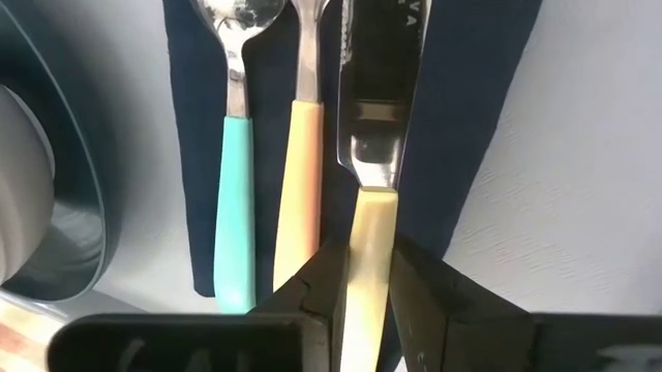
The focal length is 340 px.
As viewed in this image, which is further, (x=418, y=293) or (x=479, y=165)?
(x=479, y=165)

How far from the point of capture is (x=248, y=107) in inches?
4.85

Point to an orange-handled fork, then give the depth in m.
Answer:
(295, 186), 0.123 m

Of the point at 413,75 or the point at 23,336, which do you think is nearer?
the point at 413,75

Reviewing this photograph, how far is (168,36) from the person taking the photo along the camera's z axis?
0.417 ft

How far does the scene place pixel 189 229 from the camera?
0.540ft

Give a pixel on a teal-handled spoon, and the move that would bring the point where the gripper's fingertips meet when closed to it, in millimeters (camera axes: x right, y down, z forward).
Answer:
(235, 196), offset (-50, -15, 30)

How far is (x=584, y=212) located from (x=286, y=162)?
10.3 cm

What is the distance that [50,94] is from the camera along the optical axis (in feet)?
0.53

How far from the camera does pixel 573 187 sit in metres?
0.11

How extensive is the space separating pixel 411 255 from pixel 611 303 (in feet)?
0.28

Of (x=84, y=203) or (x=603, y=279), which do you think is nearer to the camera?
(x=603, y=279)

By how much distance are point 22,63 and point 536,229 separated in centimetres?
23.7

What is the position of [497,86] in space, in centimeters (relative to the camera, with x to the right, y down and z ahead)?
(4.6, -2.8, 9.3)

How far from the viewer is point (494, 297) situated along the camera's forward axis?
2.58 inches

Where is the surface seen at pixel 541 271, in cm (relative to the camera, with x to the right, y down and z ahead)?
(7.6, 3.0, 12.1)

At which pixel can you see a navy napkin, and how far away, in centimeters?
(471, 114), 9.7 centimeters

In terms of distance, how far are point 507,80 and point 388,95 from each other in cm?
3.3

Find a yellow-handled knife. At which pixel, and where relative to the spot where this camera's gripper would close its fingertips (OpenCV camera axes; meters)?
(378, 93), offset (0.002, -0.045, -0.014)

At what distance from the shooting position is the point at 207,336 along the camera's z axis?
36 mm

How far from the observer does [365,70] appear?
9.3cm
